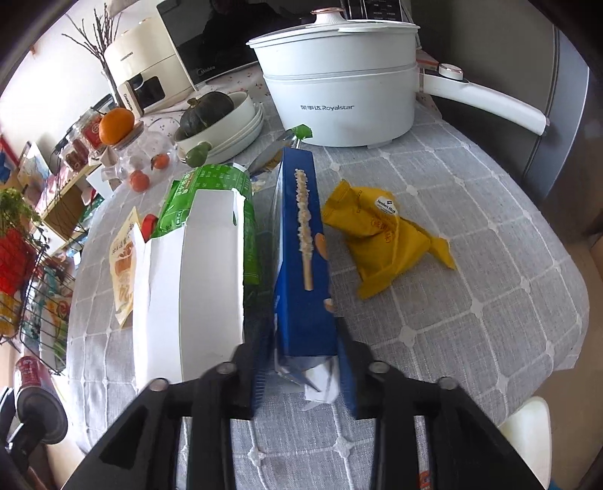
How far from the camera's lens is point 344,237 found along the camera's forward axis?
0.22 metres

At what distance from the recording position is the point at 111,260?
0.25 m

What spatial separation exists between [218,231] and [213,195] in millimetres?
27

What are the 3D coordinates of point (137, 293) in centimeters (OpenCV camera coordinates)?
(-13.5, 2.3, 15.3)

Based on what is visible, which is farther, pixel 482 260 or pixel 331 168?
pixel 331 168

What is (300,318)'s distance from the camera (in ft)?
0.35

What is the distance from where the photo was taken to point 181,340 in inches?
4.90

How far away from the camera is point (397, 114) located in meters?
0.23

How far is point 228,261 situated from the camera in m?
0.15

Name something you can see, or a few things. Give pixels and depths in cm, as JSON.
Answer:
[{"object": "green wrapper", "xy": [211, 184], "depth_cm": 18.8}, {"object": "crumpled yellow bag", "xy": [384, 241], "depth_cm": 18.1}, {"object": "blue snack box", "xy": [302, 264], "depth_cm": 12.1}, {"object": "opened white carton", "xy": [196, 271], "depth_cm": 14.1}, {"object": "white cooking pot", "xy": [339, 94], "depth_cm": 20.6}]

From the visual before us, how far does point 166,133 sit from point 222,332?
0.47 m

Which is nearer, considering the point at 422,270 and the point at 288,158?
the point at 288,158

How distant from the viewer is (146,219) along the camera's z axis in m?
0.21

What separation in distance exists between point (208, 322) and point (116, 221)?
40.4cm

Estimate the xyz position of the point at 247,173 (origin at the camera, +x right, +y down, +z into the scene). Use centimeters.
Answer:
(-5.7, -9.3, 22.0)

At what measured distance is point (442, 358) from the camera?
0.15 meters

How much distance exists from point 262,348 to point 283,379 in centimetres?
9.0

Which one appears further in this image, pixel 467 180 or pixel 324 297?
pixel 467 180
